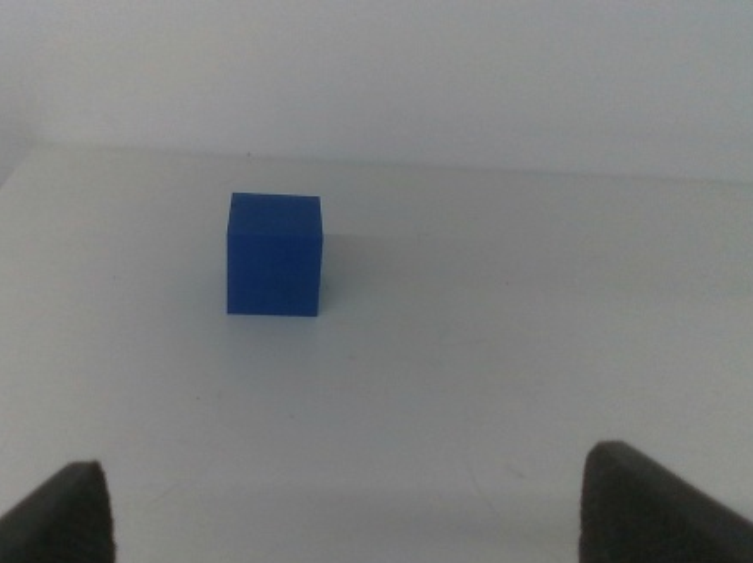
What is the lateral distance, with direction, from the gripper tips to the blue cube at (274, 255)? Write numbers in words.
left three centimetres
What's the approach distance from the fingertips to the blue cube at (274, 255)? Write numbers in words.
thirty centimetres
